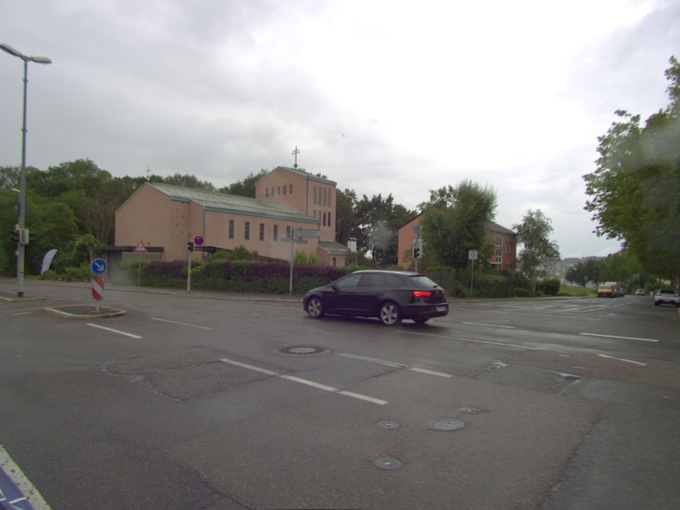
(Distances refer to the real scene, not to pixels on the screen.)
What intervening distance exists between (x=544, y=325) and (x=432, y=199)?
29.4m

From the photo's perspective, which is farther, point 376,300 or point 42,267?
point 42,267

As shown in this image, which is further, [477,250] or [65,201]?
[65,201]

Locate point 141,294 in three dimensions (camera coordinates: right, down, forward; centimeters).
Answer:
(-1243, 241, 2595)

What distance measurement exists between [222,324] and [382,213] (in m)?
64.6

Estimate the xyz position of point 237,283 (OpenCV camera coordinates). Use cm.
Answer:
(-587, 157, 2394)

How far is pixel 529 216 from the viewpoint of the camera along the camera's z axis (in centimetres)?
5112

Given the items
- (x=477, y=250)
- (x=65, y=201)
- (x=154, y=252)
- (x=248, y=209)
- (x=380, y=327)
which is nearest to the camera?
(x=380, y=327)

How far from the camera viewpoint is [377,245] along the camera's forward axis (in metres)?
73.0

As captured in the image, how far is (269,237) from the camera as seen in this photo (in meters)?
57.8

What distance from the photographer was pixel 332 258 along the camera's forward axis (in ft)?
214

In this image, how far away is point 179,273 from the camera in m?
28.1

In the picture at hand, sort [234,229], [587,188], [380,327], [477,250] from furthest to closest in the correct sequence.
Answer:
[234,229], [477,250], [587,188], [380,327]

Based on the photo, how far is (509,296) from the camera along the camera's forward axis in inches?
1495

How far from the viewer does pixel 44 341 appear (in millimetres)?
8493

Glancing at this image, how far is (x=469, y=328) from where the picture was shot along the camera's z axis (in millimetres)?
11314

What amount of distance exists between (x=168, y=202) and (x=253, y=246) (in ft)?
39.3

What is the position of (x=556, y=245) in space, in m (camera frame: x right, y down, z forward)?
(24.90, -1.10, 50.21)

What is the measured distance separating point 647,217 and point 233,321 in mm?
17766

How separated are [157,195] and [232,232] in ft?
33.2

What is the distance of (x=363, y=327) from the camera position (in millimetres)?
11482

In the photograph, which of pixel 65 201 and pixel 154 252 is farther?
pixel 65 201

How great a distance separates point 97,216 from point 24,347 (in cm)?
6610
